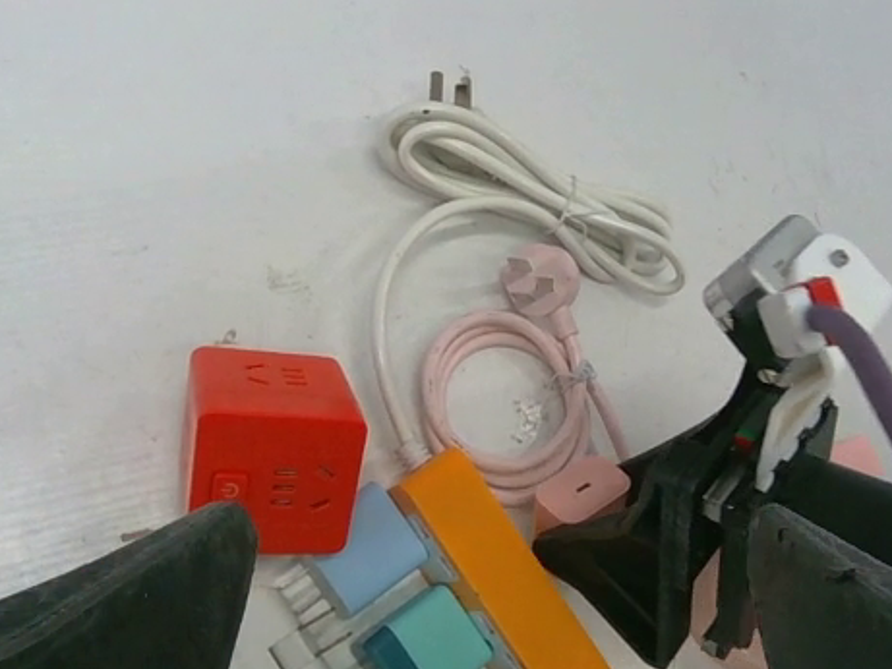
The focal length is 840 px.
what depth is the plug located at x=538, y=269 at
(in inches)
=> 16.7 inches
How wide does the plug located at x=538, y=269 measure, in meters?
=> 0.037 meters
